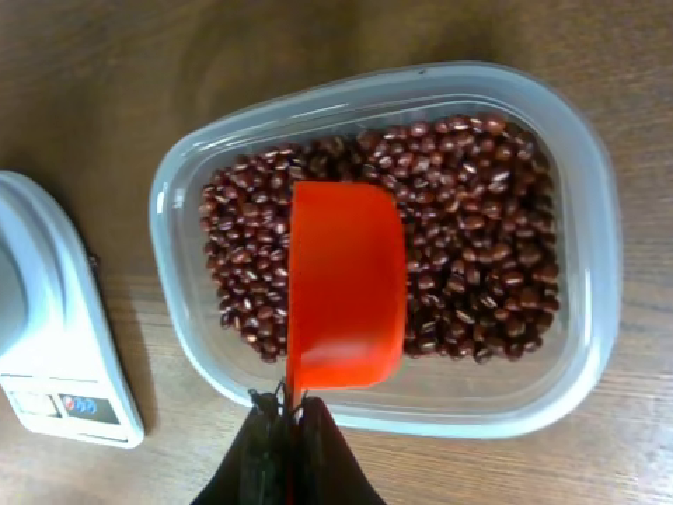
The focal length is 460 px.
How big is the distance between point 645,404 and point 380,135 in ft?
0.512

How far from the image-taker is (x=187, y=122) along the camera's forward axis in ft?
0.829

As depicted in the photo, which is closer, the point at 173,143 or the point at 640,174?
the point at 640,174

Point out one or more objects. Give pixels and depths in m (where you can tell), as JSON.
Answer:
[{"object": "beans", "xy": [468, 211], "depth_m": 0.168}, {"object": "orange scoop", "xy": [342, 286], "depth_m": 0.102}, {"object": "clear tub", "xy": [589, 211]}]

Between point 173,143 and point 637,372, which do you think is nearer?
point 637,372

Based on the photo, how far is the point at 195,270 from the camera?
0.194 m

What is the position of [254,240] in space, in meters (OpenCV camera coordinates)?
(-0.035, -0.005, 0.190)

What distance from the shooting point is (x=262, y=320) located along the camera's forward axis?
19.8 centimetres

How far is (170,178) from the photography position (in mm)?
175

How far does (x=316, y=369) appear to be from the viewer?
10.2 cm

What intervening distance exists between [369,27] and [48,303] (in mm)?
266

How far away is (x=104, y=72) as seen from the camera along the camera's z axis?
26.8 centimetres

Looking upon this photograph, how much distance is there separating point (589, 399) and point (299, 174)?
158 mm

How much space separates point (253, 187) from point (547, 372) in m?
0.125

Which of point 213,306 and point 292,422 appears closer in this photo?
point 292,422

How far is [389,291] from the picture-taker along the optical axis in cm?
10.5

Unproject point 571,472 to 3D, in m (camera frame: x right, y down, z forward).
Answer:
(0.107, 0.101, 0.217)

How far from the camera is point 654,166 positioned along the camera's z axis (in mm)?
176
